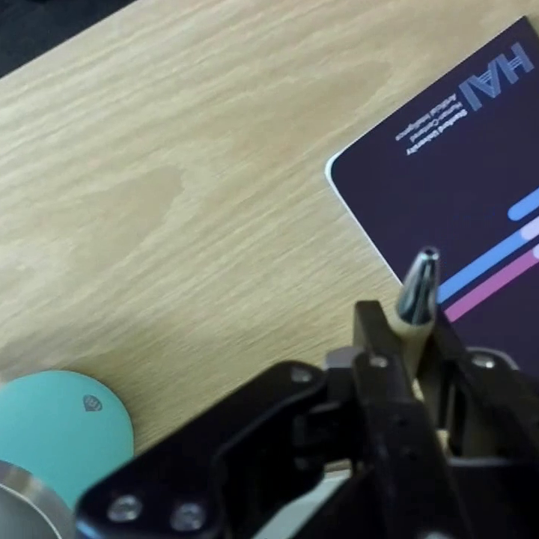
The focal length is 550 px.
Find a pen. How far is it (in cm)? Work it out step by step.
Location: (411, 324)
Edges: (396, 304), (435, 317)
Size in pixels = √((435 - 396)² + (317 - 304)²) = 41 px
Actual size ≈ 1.1 cm
Distance from the camera = focal length · actual size / size in pixels = 550 · 1.1 / 41 = 14.8 cm
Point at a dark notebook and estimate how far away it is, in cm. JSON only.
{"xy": [480, 177], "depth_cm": 29.6}
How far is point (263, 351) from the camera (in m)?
0.318
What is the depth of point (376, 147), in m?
0.290
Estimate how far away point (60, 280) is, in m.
0.302
